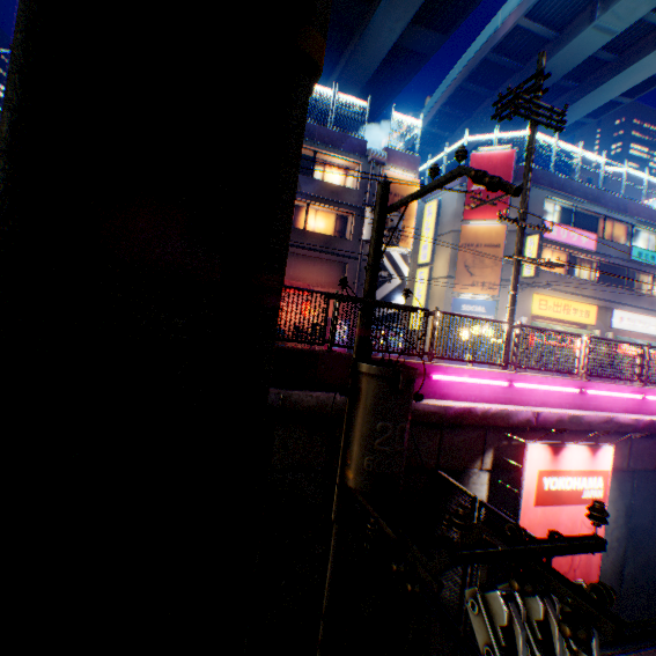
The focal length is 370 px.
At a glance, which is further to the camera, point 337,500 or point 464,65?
point 464,65

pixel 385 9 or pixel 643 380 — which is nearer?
pixel 643 380

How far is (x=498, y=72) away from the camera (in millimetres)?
30647

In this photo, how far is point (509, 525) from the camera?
3.08m

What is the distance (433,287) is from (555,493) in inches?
712

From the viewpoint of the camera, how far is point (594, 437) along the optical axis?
947 cm

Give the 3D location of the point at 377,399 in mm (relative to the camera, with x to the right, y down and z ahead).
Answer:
(629, 900, 4689)

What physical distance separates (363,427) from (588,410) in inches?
328

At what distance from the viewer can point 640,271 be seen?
84.6ft

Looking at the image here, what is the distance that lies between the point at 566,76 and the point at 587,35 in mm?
6509

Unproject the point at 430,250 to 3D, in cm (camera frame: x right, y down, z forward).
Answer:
(710, -537, 2530)

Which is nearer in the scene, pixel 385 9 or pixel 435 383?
pixel 435 383

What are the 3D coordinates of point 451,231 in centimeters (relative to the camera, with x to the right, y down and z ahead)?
(804, -626, 2380)

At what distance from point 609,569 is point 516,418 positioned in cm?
558

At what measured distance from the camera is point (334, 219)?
22.3 metres

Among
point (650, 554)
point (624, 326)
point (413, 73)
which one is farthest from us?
point (413, 73)

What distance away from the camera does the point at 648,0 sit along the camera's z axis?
69.3 ft

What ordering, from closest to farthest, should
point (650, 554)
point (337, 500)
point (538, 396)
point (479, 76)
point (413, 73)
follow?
point (337, 500) → point (538, 396) → point (650, 554) → point (479, 76) → point (413, 73)

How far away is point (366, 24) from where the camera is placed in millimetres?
27353

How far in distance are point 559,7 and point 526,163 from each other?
78.9 ft

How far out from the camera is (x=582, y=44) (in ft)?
81.2

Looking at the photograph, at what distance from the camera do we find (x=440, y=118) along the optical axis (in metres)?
38.4

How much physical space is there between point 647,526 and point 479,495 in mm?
6019
